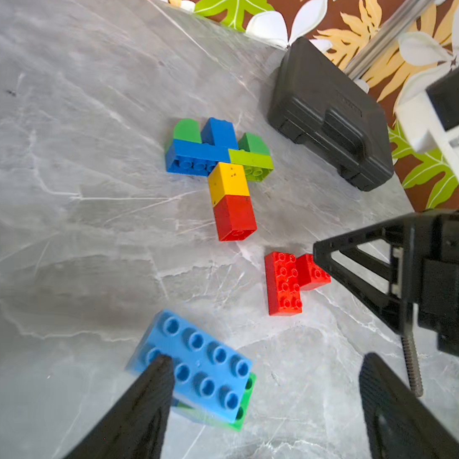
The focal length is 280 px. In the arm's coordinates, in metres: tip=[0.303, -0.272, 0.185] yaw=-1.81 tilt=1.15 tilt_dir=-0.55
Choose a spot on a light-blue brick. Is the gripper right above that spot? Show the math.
Light-blue brick: pixel (197, 367)
Going straight down, the gripper lands at: (185, 386)
Gap right in the image ≈ 0.005 m
Gap up in the image ≈ 0.008 m
Image right, in the arm's axes = (cos(yaw), sin(yaw)) = (cos(-1.81), sin(-1.81)) = (-0.237, -0.972)
Image up, in the arm's axes = (-sin(yaw), cos(yaw)) = (0.972, -0.237)
Move = gap right × image right + gap up × image up = 0.005 × (-0.237, -0.972) + 0.008 × (0.972, -0.237) = (0.007, -0.007) m
Target = tip + move = (0.303, -0.272) + (0.007, -0.007) = (0.310, -0.279) m
Length of the move = √(0.007² + (-0.007)²) = 0.010 m
Lined up (within 0.02 m)? 0.010 < 0.02, so yes
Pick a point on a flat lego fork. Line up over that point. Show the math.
Flat lego fork: pixel (221, 173)
Going straight down, the gripper lands at: (185, 386)
Gap right in the image ≈ 0.032 m
Gap up in the image ≈ 0.194 m
Image right, in the arm's axes = (cos(yaw), sin(yaw)) = (cos(-1.81), sin(-1.81)) = (-0.237, -0.972)
Image up, in the arm's axes = (-sin(yaw), cos(yaw)) = (0.972, -0.237)
Move = gap right × image right + gap up × image up = 0.032 × (-0.237, -0.972) + 0.194 × (0.972, -0.237) = (0.181, -0.077) m
Target = tip + move = (0.303, -0.272) + (0.181, -0.077) = (0.484, -0.349) m
Length of the move = √(0.181² + (-0.077)²) = 0.197 m
Lined up to begin with (within 0.02 m)? 0.197 ≥ 0.02, so no
